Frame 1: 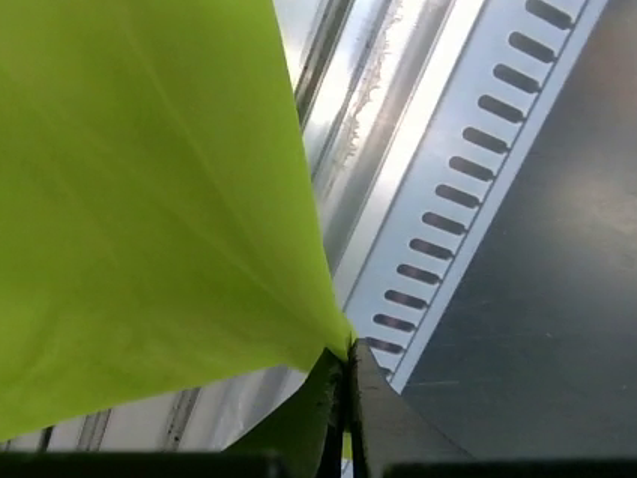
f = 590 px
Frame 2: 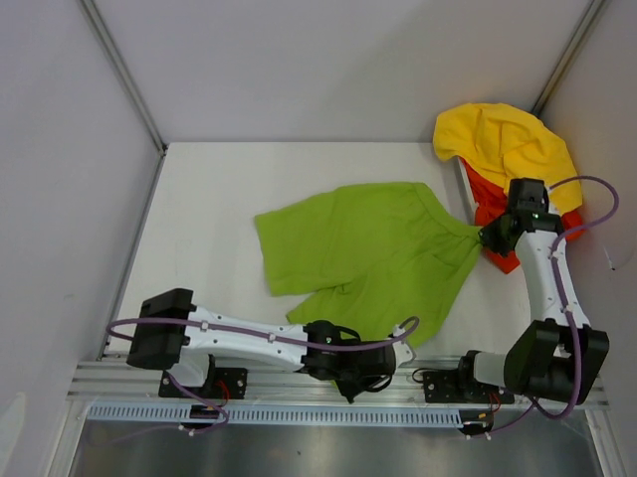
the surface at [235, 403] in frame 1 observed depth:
23 cm.
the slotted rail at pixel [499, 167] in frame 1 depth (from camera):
21 cm.
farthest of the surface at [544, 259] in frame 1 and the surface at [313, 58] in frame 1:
The surface at [544, 259] in frame 1.
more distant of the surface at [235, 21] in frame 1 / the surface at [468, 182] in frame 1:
The surface at [468, 182] in frame 1.
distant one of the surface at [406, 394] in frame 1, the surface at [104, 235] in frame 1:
The surface at [406, 394] in frame 1.
